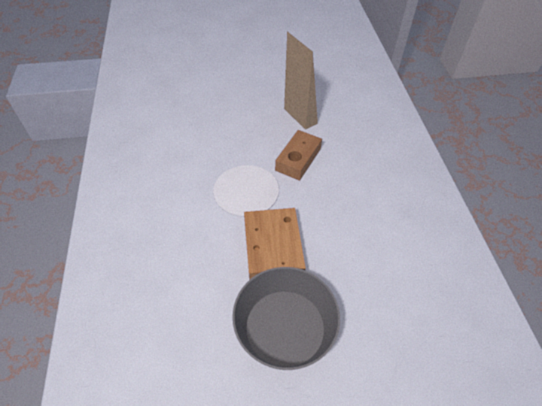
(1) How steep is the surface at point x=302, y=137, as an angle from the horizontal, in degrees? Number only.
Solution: 1
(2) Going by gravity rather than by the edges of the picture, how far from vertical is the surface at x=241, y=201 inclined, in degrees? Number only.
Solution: 90
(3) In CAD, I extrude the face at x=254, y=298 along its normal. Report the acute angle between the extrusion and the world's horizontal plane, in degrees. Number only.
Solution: 20
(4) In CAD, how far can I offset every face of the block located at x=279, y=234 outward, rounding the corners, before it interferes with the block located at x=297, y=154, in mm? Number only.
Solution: 72
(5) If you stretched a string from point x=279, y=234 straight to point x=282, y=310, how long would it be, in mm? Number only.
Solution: 107
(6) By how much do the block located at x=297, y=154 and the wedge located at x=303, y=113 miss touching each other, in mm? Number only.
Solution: 31
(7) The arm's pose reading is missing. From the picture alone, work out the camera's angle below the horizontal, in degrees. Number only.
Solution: 53
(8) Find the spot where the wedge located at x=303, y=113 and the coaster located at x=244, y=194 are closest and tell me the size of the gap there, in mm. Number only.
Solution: 124
